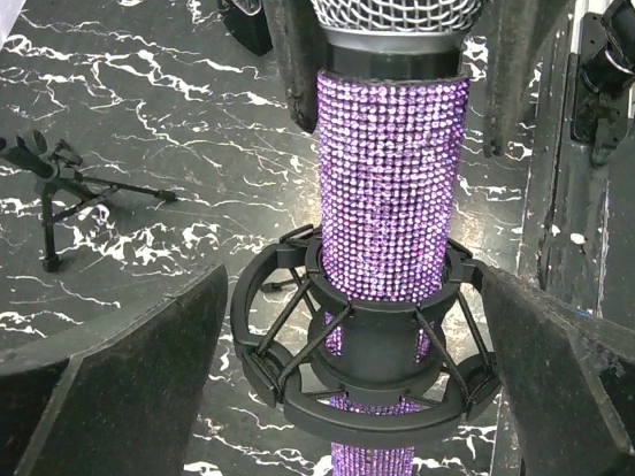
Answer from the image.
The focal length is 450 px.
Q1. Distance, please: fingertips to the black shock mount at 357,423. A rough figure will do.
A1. 4 centimetres

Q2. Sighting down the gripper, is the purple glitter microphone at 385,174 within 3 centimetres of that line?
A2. nope

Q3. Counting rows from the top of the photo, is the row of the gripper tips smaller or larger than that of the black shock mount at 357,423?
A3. smaller

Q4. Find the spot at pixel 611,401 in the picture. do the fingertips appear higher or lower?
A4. higher

